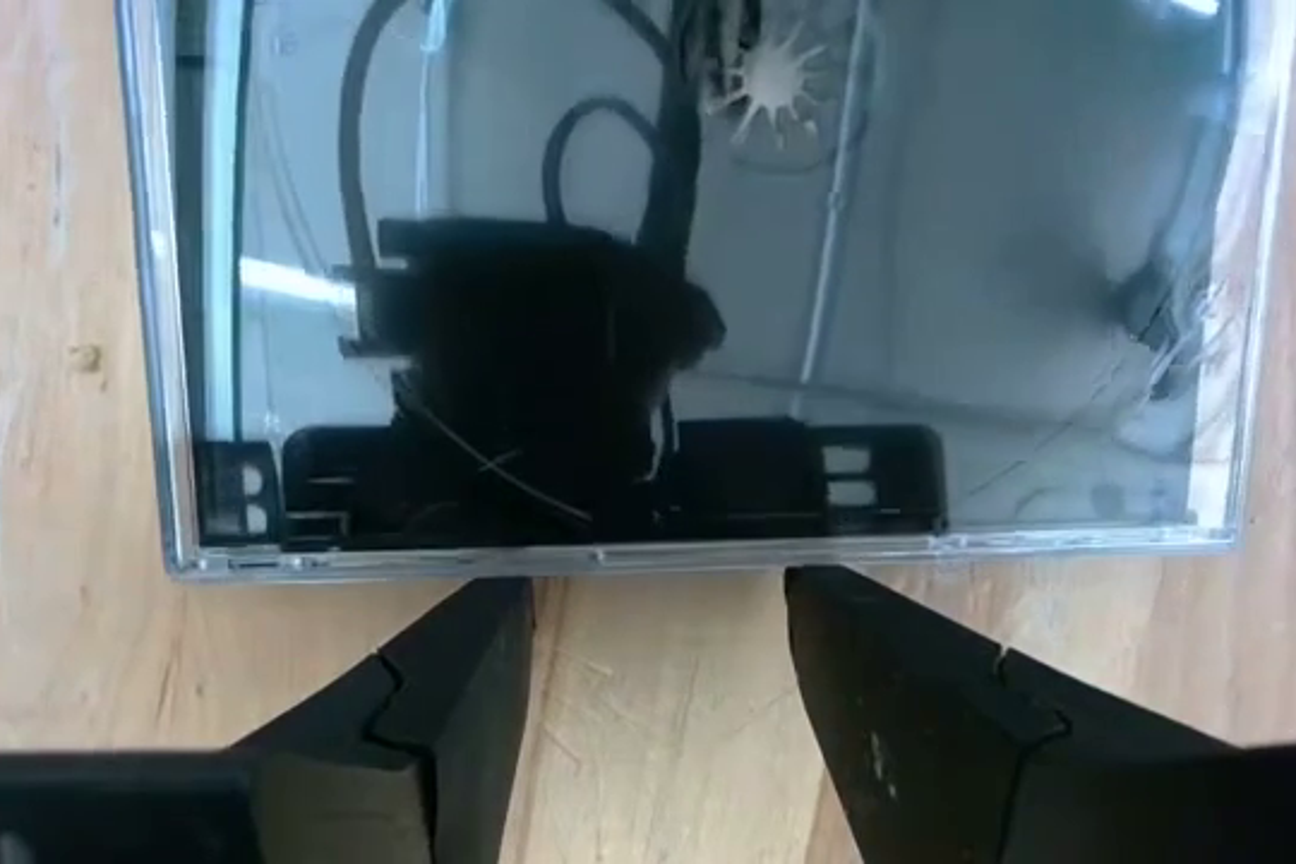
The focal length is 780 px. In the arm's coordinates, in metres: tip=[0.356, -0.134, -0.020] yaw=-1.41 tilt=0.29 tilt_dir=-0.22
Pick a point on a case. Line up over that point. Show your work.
Case: at (651, 284)
Spot straight below the gripper: (652, 577)
Gap right in the picture ≈ -0.003 m
Gap up in the picture ≈ 0.038 m
Picture right, in the arm's axes = (cos(yaw), sin(yaw)) = (cos(-1.41), sin(-1.41)) = (0.160, -0.987)
Picture up, in the arm's axes = (-sin(yaw), cos(yaw)) = (0.987, 0.160)
Move = gap right × picture right + gap up × picture up = -0.003 × (0.160, -0.987) + 0.038 × (0.987, 0.160) = (0.037, 0.009) m
Target = tip + move = (0.356, -0.134) + (0.037, 0.009) = (0.393, -0.125) m
Distance to move = √(0.037² + 0.009²) = 0.038 m
Lined up to begin with (within 0.02 m)? 0.038 ≥ 0.02, so no
